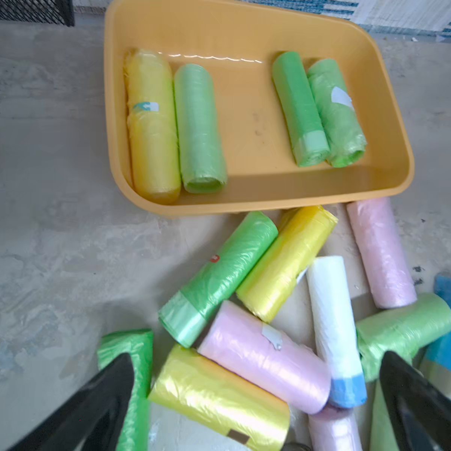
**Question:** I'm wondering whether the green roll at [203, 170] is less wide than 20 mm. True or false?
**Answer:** False.

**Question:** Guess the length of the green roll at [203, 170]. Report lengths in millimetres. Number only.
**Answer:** 139

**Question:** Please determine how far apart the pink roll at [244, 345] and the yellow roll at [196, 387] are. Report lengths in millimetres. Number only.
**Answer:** 51

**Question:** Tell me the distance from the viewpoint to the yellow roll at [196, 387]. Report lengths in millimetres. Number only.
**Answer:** 216

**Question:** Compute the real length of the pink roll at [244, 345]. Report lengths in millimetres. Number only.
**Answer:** 127

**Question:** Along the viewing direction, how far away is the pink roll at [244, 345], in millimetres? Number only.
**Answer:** 229

